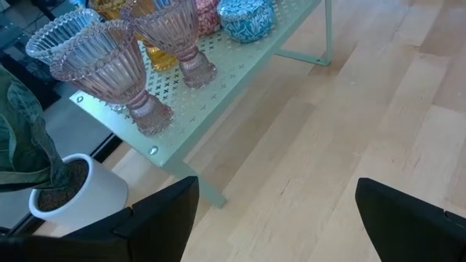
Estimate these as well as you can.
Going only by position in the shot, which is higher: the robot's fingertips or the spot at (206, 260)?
The robot's fingertips
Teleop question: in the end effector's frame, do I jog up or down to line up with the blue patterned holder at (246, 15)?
Up
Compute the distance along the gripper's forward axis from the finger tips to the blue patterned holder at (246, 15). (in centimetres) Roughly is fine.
20 cm
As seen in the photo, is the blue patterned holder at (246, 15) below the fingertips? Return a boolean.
False
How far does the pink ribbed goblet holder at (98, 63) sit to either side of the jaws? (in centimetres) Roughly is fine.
Left by 12 cm
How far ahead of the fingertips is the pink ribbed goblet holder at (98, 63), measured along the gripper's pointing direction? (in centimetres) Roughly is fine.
10 cm
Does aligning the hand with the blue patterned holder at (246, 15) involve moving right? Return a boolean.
False
